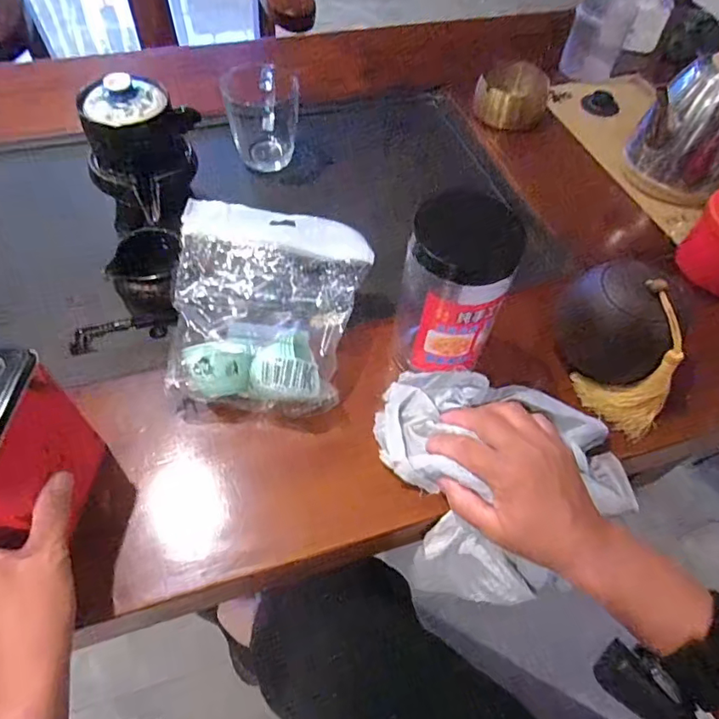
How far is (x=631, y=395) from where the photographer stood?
0.461 metres

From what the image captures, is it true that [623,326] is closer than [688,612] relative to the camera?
No

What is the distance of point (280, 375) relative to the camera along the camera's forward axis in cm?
41.5

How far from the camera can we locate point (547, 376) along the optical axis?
50.0cm

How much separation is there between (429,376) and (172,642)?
77.2 centimetres

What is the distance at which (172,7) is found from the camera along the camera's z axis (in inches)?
52.60

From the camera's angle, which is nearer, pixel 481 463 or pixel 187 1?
pixel 481 463

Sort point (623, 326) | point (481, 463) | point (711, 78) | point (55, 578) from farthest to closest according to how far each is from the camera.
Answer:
point (711, 78)
point (623, 326)
point (481, 463)
point (55, 578)

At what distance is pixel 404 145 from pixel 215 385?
1.498ft

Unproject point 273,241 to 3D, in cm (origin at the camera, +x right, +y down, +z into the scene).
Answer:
(-7.9, -10.8, 47.6)

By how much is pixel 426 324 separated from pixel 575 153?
0.474 meters

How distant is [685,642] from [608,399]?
200 millimetres

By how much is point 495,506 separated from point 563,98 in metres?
0.685

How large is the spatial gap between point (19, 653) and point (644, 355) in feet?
1.628

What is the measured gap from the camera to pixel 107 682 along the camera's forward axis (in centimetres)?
85.6

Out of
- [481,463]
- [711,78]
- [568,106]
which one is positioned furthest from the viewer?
[568,106]

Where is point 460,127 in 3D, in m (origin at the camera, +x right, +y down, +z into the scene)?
(0.142, -0.326, 0.728)

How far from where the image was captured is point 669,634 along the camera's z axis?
0.339 m

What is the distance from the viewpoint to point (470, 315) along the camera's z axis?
39.3 cm

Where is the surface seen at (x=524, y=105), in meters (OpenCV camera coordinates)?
(0.230, -0.353, 0.721)

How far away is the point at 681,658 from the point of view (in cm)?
33.5

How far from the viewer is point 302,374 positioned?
0.416 m

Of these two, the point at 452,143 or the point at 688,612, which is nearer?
the point at 688,612
